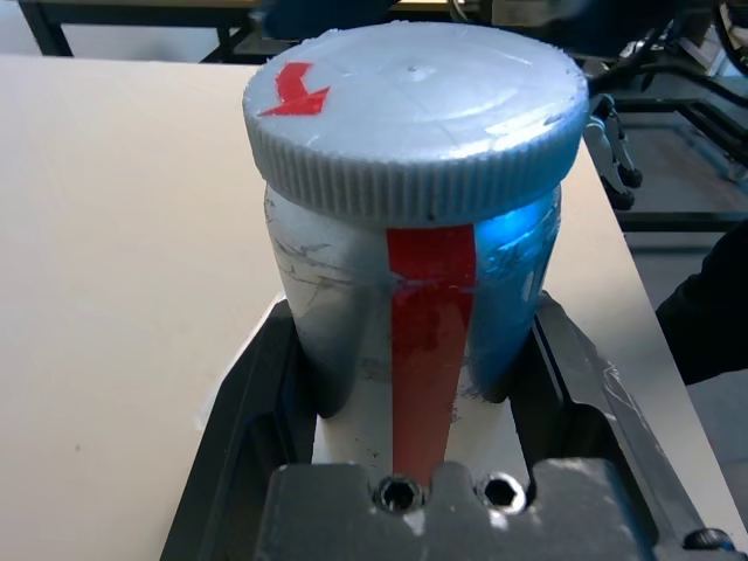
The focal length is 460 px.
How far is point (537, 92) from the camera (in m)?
0.066
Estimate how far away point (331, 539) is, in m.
0.057
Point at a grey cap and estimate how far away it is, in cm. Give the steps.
Position in the image: (401, 123)
Endpoints: (247, 124), (583, 124)
Span in pixels = 583 - 247 = 336 px
True span: about 4.8 cm
Distance = focal length * true span / span in pixels = 460 * 4.8 / 336 = 6.6 cm
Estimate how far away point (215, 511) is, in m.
0.066
